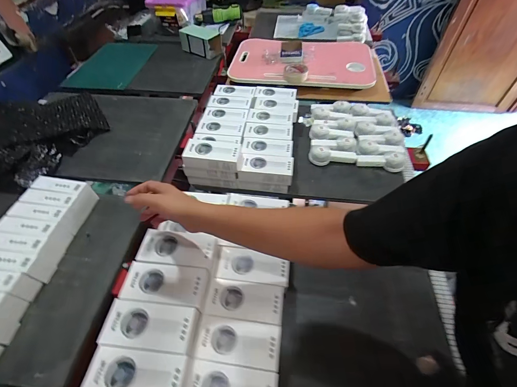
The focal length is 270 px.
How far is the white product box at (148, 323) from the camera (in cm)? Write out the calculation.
Edge pixels: (104, 321), (195, 332)
Real span ≈ 15.5 cm
Span in pixels = √((195 - 104)² + (332 - 321)²) = 92 px
Depth = focal length · real span / span in pixels = 270 · 15.5 / 92 = 45.5 cm
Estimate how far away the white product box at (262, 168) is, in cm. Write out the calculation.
Edge pixels: (240, 166), (293, 172)
Real span ≈ 14.5 cm
Span in pixels = √((293 - 240)² + (172 - 166)²) = 53 px
Depth = focal length · real span / span in pixels = 270 · 14.5 / 53 = 73.9 cm
